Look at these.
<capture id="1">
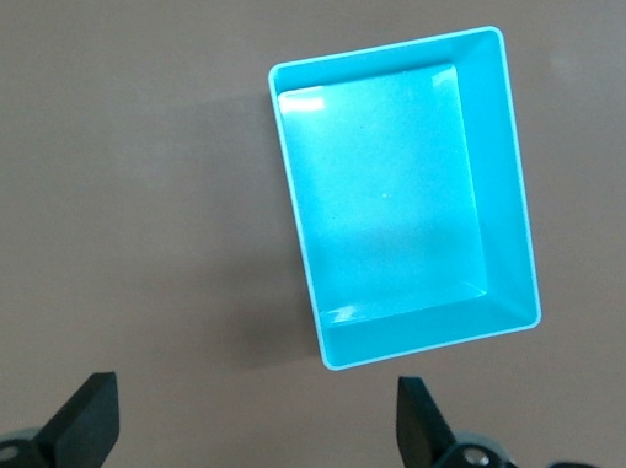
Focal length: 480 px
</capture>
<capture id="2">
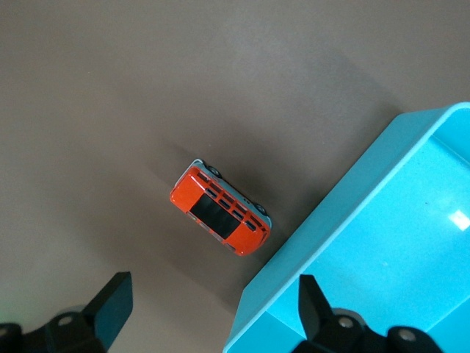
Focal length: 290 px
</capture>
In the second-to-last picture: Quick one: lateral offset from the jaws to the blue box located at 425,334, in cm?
16.2 to the right
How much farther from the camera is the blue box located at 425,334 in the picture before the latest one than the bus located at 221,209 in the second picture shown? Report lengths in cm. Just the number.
22.8
